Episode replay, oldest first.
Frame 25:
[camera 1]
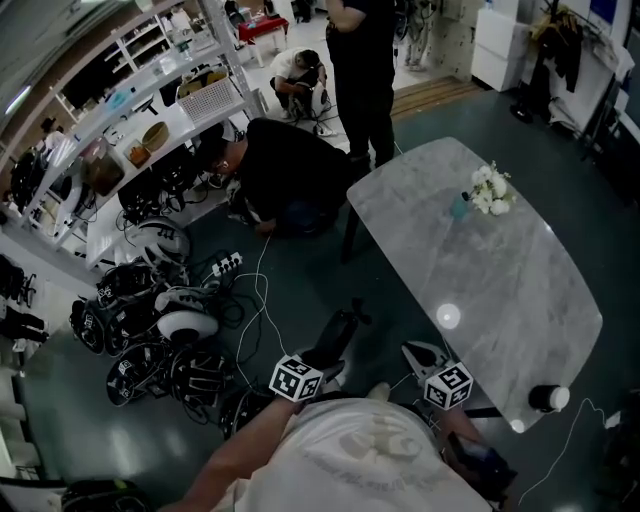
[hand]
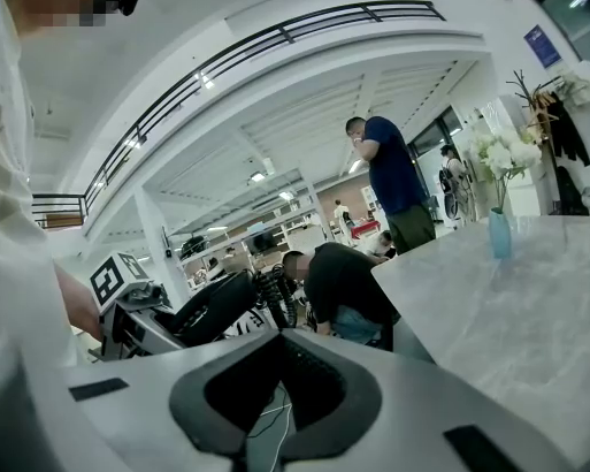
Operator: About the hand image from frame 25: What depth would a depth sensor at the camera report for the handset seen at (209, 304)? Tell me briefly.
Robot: Estimated at 19 cm.
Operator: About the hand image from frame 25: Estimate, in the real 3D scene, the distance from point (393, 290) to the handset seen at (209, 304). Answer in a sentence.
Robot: That's roughly 45 cm.
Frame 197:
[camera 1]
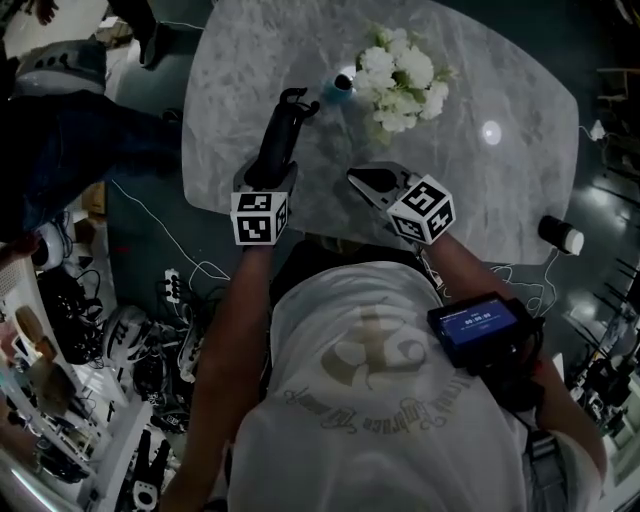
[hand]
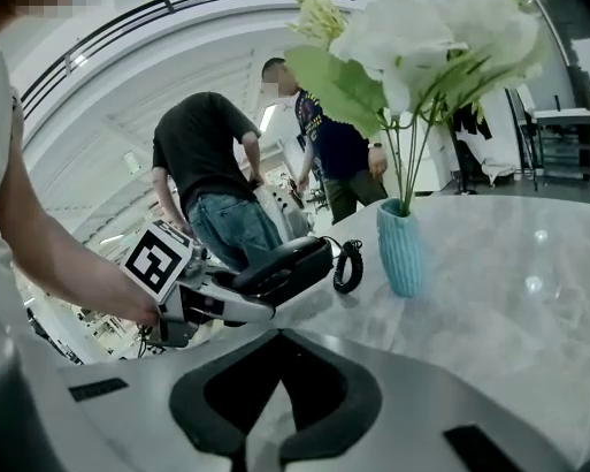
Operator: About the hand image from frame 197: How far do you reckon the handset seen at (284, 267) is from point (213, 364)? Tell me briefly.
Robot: Roughly 15 cm.
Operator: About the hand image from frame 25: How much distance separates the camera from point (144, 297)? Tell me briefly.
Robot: Somewhere near 20 cm.
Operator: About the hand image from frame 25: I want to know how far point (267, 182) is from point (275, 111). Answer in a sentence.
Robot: It's about 119 cm.
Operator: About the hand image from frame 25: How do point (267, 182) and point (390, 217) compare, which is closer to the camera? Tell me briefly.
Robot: Going with point (390, 217).
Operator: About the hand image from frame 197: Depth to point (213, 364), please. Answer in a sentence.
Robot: The camera is 6 cm from point (213, 364).
